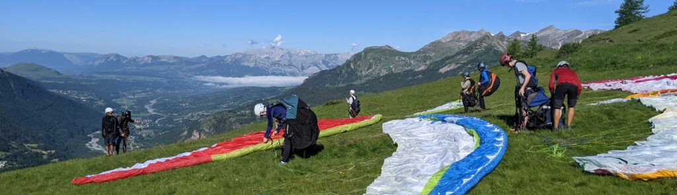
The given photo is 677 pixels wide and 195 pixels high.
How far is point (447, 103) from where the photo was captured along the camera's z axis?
120 feet

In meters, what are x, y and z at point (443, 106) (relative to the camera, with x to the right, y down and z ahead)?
(8.94, 0.79, 34.22)

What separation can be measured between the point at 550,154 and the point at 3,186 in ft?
66.1

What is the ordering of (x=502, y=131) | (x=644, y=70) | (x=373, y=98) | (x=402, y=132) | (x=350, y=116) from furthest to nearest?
(x=373, y=98), (x=644, y=70), (x=350, y=116), (x=402, y=132), (x=502, y=131)

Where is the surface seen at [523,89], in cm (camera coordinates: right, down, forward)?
(658, -28, 1431)

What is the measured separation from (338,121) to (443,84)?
31.6 metres

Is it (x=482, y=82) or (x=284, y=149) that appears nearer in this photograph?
(x=284, y=149)

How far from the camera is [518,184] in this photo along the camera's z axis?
379 inches

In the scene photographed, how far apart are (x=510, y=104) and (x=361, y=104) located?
24.8 meters

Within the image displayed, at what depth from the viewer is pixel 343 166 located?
13586mm

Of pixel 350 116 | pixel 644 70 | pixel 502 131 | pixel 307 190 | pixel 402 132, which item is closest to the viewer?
pixel 307 190

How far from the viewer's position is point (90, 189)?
14250mm

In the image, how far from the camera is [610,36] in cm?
6519

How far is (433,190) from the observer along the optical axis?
949 cm

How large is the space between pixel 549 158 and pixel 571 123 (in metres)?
4.52

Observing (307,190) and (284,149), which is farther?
(284,149)

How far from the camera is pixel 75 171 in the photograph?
699 inches

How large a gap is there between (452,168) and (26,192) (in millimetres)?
15368

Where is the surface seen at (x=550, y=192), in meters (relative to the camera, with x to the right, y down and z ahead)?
(4.61, 2.06, 8.78)

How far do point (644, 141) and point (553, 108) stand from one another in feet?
9.80

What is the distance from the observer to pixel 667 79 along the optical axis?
88.7 feet

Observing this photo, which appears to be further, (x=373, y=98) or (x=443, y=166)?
(x=373, y=98)

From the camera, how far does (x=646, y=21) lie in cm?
6862
